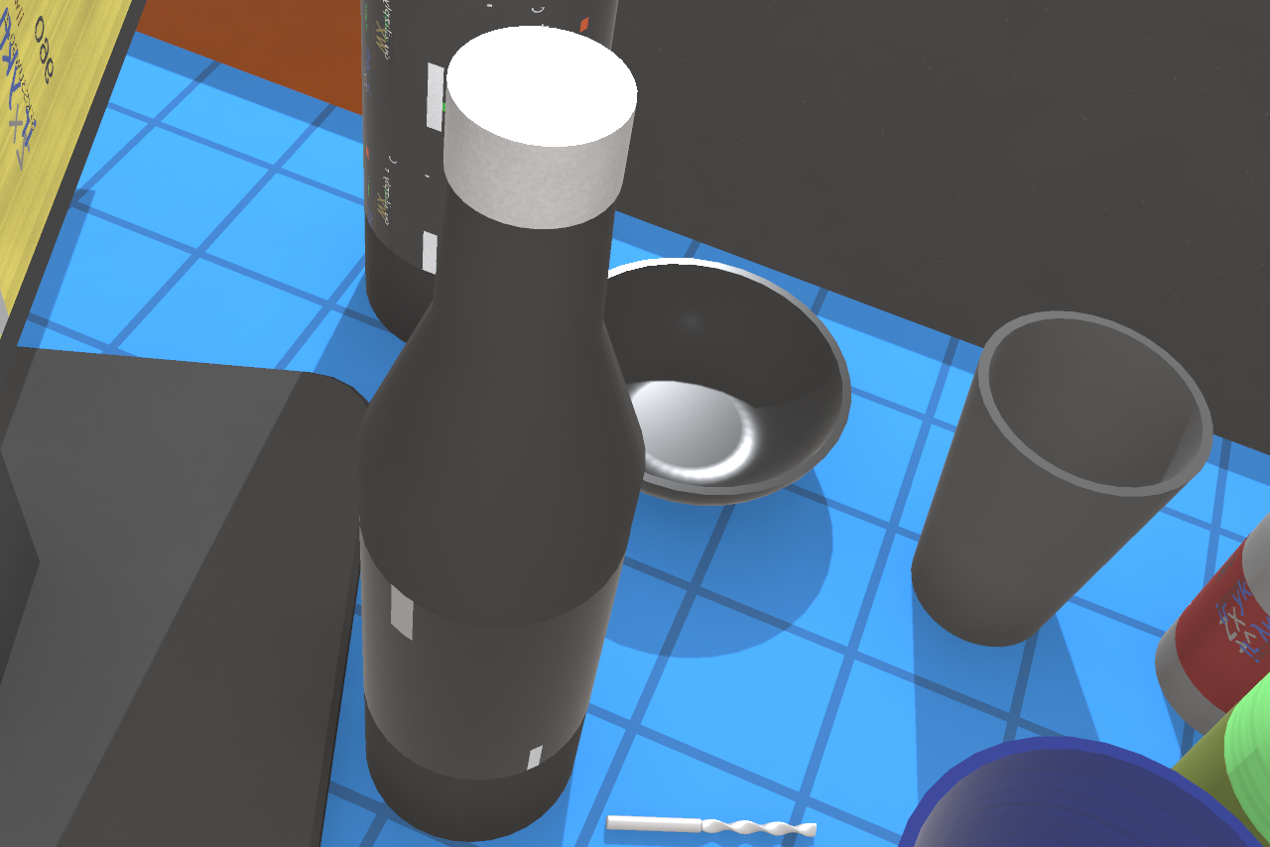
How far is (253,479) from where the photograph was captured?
428 mm

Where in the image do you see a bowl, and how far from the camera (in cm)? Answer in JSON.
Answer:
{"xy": [723, 379], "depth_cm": 49.0}

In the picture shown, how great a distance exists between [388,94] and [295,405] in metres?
0.107

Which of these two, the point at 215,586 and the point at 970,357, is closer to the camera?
the point at 215,586

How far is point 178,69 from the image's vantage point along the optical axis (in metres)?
0.559

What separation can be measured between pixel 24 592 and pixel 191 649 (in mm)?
50

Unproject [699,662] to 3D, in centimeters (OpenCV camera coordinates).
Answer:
(2.0, 7.3, 42.1)

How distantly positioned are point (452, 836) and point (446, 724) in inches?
2.55

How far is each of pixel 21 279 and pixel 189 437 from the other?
0.355 feet

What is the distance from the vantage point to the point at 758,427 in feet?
1.567

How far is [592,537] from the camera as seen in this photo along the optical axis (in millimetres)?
275

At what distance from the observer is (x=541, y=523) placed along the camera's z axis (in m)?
0.266

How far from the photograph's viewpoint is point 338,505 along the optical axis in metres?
0.426

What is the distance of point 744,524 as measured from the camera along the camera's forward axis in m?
0.456

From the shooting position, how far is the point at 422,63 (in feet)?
1.282

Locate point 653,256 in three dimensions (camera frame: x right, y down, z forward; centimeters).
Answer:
(0.7, -6.4, 53.0)

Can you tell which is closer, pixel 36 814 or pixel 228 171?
pixel 36 814

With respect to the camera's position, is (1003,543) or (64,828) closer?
(64,828)
